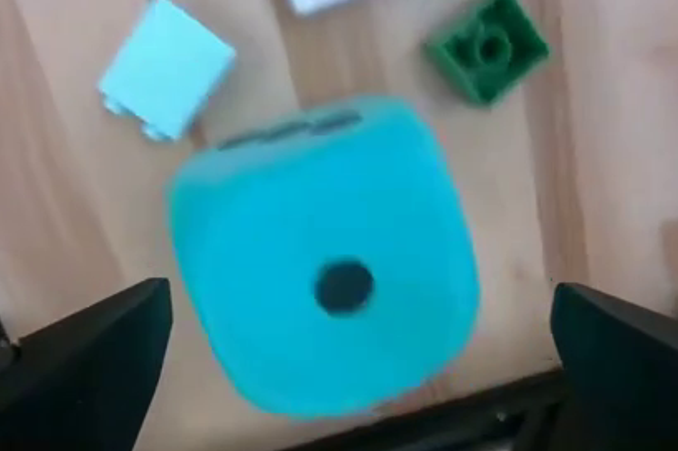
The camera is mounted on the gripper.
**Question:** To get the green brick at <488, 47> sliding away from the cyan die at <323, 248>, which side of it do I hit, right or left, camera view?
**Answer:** left

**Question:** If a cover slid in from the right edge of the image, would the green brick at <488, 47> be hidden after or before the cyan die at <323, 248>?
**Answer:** before

